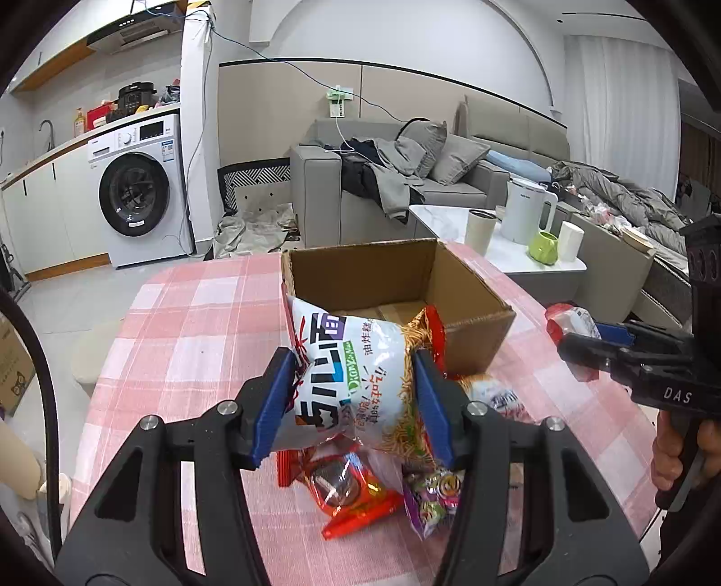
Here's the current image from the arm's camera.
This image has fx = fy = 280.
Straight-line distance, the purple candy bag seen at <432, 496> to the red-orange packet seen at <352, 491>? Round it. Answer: 0.06 metres
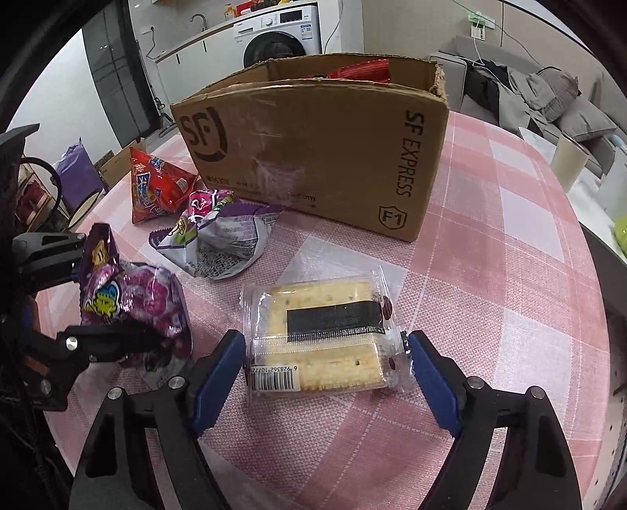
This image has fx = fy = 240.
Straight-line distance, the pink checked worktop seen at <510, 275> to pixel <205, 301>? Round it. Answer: 0.21 metres
